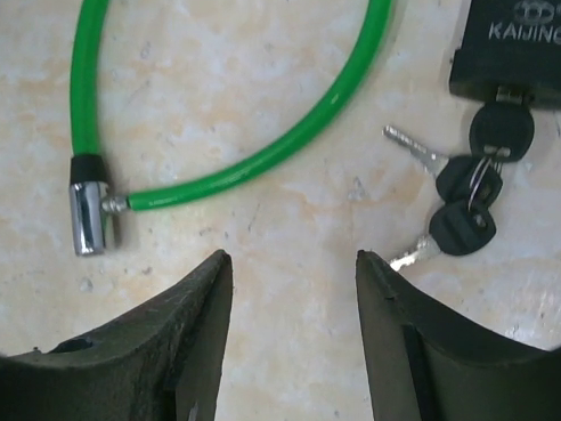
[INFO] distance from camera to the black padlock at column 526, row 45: 18.1 cm
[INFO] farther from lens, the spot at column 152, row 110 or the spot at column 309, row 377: the spot at column 152, row 110
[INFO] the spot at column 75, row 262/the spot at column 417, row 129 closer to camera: the spot at column 417, row 129
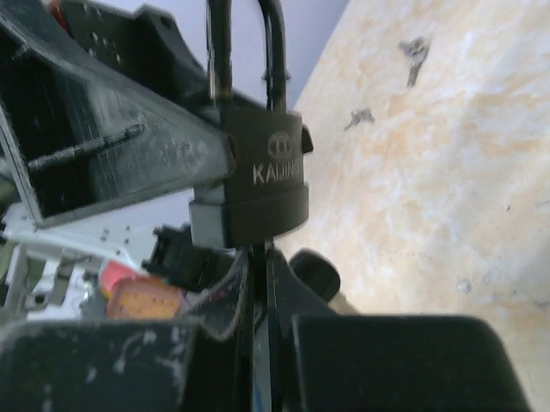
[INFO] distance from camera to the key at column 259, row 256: 12.9 cm
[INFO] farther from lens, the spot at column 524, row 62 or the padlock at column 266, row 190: the spot at column 524, row 62
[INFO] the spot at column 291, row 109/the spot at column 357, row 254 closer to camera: the spot at column 357, row 254
